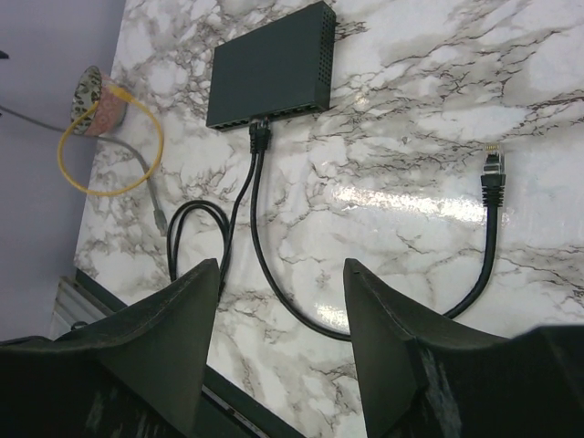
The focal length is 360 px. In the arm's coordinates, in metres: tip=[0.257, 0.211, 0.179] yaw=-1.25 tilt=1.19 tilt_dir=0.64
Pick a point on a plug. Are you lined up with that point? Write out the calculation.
Plug: pixel (258, 133)
Going straight down, the gripper lands at: (419, 279)
Offset right in the image ≈ -0.149 m
Offset up in the image ≈ 0.157 m
Image right, in the arm's axes = (cos(yaw), sin(yaw)) = (cos(-1.25), sin(-1.25)) = (0.315, -0.949)
Image up, in the arm's axes = (-sin(yaw), cos(yaw)) = (0.949, 0.315)
Move = offset right × image right + offset up × image up = -0.149 × (0.315, -0.949) + 0.157 × (0.949, 0.315) = (0.102, 0.191) m
Goal = tip + move = (0.257, 0.211) + (0.102, 0.191) = (0.359, 0.402) m
Distance to move = √(0.102² + 0.191²) = 0.217 m
Lined up (within 0.02 m)? 0.217 ≥ 0.02, so no
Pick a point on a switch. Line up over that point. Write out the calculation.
Switch: pixel (270, 64)
Going straight down, the gripper lands at: (419, 279)
Offset right in the image ≈ -0.122 m
Offset up in the image ≈ 0.221 m
Image right, in the arm's axes = (cos(yaw), sin(yaw)) = (cos(-1.25), sin(-1.25)) = (0.315, -0.949)
Image up, in the arm's axes = (-sin(yaw), cos(yaw)) = (0.949, 0.315)
Move = offset right × image right + offset up × image up = -0.122 × (0.315, -0.949) + 0.221 × (0.949, 0.315) = (0.171, 0.185) m
Goal = tip + move = (0.257, 0.211) + (0.171, 0.185) = (0.428, 0.396) m
Distance to move = √(0.171² + 0.185²) = 0.252 m
Already lined up (within 0.02 m)? 0.252 ≥ 0.02, so no
